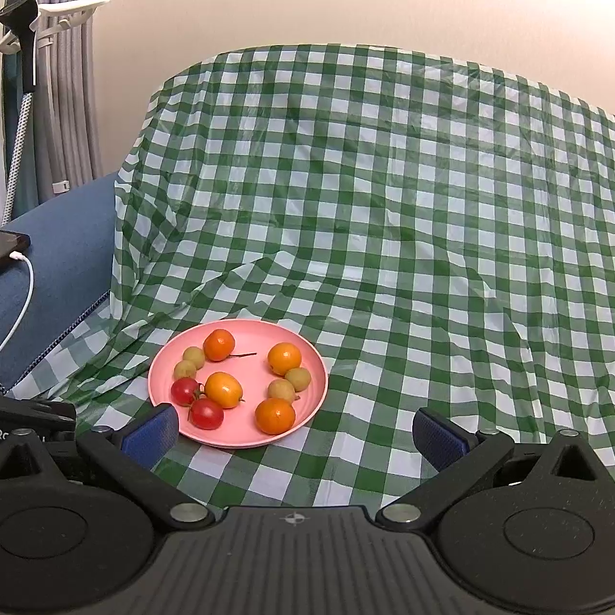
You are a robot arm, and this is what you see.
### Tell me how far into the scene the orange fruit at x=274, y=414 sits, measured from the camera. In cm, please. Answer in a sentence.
Along the camera's viewing axis, the orange fruit at x=274, y=414 is 34.3 centimeters out.

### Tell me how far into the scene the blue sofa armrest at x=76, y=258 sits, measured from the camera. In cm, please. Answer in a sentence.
Along the camera's viewing axis, the blue sofa armrest at x=76, y=258 is 41.4 centimeters out.

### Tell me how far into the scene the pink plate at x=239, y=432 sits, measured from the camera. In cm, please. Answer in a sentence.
Along the camera's viewing axis, the pink plate at x=239, y=432 is 35.3 centimeters out.

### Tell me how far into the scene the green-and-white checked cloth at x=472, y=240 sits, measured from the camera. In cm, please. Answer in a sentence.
Along the camera's viewing axis, the green-and-white checked cloth at x=472, y=240 is 59.2 centimeters out.

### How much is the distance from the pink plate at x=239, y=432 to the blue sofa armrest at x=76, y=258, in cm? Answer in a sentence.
distance from the pink plate at x=239, y=432 to the blue sofa armrest at x=76, y=258 is roughly 31.6 centimeters

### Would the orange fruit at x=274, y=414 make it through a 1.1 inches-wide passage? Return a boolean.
False

